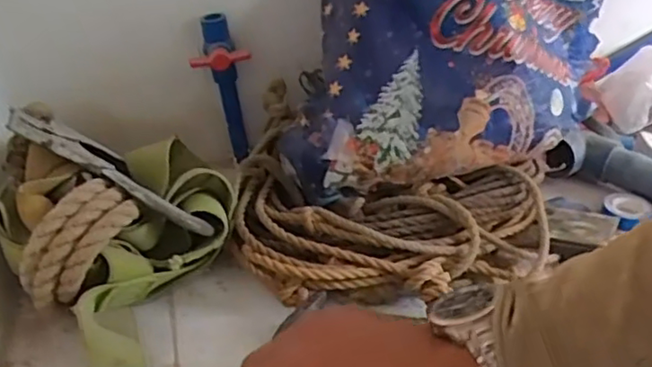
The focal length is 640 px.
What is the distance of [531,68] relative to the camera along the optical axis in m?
0.620

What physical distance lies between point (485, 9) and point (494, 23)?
16mm

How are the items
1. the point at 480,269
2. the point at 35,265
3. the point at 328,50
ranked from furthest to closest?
the point at 328,50
the point at 480,269
the point at 35,265

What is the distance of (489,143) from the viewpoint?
635 mm

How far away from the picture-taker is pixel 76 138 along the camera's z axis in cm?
59.8

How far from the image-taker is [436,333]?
1.070 feet

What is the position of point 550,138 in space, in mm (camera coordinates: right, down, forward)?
(234, -47, 658)

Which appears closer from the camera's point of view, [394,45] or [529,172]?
[394,45]

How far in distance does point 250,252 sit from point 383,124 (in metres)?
0.172

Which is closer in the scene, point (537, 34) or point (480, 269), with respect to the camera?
point (480, 269)

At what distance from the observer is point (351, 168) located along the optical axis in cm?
61.3

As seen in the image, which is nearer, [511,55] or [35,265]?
[35,265]

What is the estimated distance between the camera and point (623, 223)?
2.158 feet

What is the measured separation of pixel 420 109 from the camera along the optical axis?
606 millimetres

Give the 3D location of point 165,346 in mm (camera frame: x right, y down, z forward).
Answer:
(-136, 139, 547)

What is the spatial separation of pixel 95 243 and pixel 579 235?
44.3cm

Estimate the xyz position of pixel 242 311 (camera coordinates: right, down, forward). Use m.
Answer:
(-0.076, 0.116, 0.583)

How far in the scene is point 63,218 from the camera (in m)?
0.524

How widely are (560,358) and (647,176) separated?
47.7 centimetres

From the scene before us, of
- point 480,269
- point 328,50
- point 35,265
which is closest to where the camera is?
point 35,265

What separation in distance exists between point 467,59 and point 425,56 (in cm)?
4.1

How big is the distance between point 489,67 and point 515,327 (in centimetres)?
36.4

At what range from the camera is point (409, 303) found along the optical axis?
59.0cm
